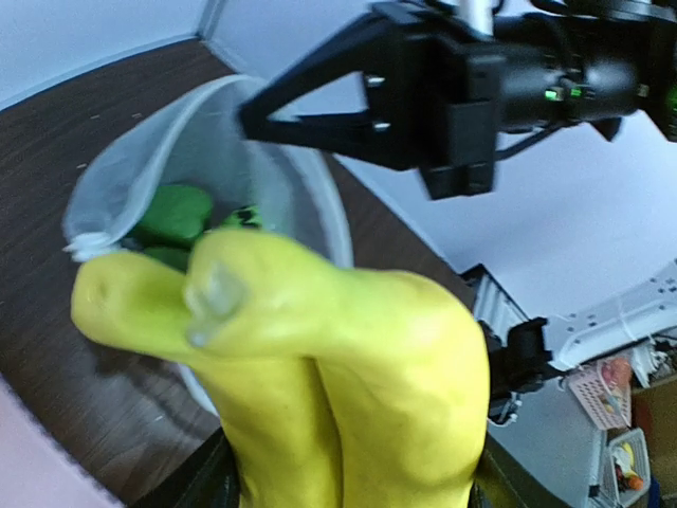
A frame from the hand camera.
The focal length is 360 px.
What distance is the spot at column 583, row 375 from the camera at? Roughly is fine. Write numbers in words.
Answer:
twenty-four inches
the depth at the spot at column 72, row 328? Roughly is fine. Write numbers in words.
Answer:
ten inches
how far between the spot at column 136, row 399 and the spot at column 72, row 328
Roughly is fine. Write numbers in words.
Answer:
four inches
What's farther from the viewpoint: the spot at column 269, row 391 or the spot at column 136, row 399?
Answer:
the spot at column 136, row 399
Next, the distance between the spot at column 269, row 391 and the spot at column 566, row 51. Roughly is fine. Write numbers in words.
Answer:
seven inches
